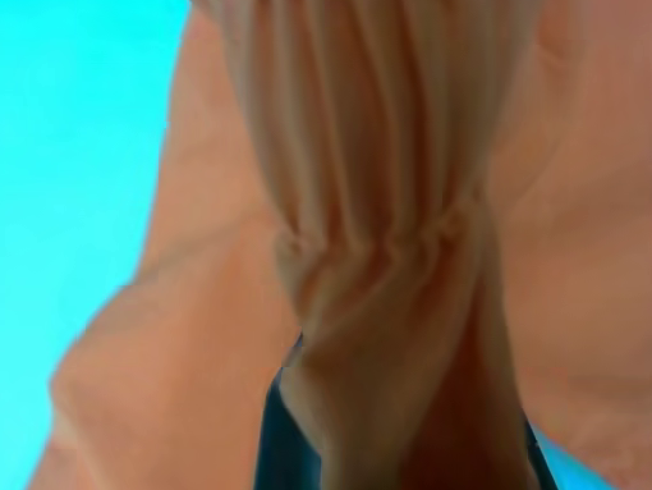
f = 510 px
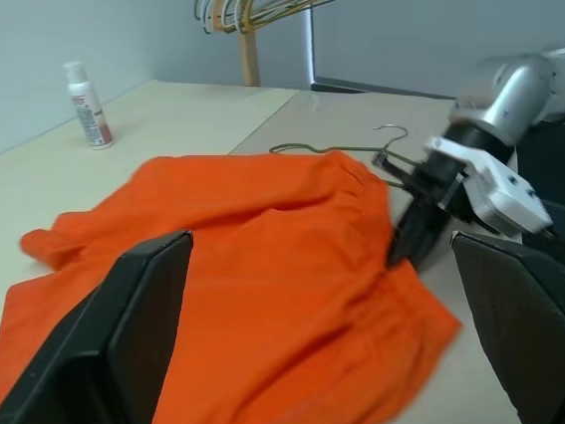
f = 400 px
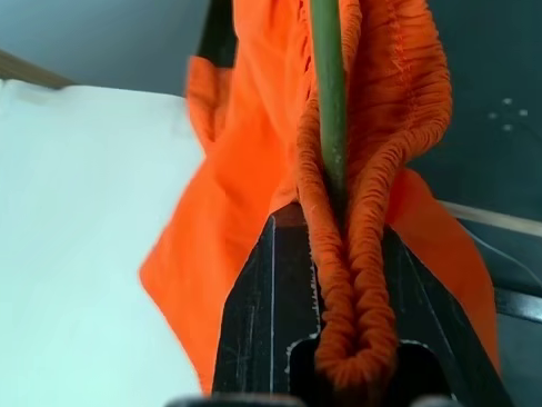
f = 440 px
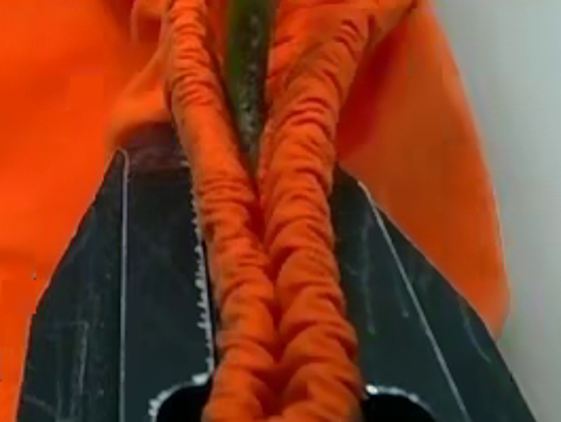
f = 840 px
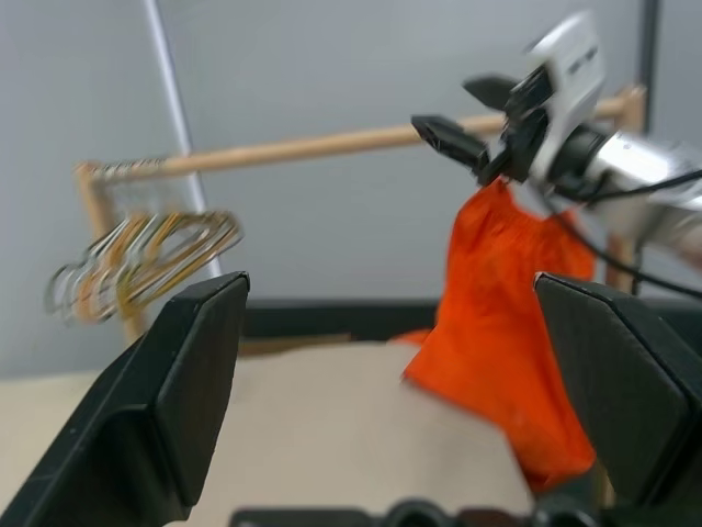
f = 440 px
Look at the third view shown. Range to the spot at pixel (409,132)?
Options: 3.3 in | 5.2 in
3.3 in
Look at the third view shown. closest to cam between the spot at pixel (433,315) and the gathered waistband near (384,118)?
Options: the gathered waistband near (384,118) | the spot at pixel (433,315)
the spot at pixel (433,315)
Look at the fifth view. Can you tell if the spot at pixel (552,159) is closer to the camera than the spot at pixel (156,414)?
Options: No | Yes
No
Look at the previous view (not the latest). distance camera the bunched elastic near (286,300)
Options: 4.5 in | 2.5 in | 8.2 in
2.5 in
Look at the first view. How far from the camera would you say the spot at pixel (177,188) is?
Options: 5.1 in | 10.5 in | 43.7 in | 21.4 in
5.1 in
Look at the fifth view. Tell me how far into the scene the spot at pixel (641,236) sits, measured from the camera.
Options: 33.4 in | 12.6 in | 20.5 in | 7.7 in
12.6 in
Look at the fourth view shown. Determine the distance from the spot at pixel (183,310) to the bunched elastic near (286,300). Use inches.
0.3 in
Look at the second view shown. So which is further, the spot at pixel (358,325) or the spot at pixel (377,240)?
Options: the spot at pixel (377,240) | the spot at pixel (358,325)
the spot at pixel (377,240)
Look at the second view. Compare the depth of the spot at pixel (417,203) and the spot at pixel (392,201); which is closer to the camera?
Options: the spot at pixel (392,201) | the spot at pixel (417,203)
the spot at pixel (417,203)
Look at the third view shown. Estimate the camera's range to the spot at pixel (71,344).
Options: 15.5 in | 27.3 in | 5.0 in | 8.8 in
15.5 in
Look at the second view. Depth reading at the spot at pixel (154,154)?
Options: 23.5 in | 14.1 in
23.5 in
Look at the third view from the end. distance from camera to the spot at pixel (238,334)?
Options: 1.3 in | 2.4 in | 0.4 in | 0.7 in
2.4 in
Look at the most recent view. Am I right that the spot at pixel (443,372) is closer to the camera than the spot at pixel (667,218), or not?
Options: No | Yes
No
